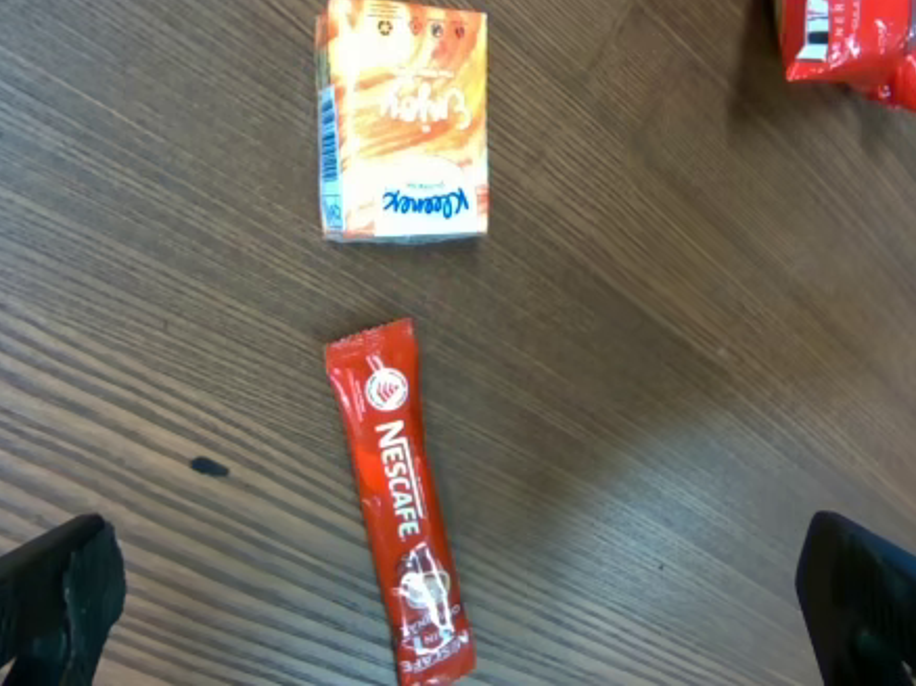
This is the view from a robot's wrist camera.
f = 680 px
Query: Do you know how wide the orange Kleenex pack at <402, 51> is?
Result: Around 0.055 m.
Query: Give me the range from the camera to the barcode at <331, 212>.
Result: Around 0.220 m.
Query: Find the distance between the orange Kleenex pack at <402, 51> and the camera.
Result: Around 0.212 m.
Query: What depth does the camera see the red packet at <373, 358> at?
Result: Around 0.240 m.
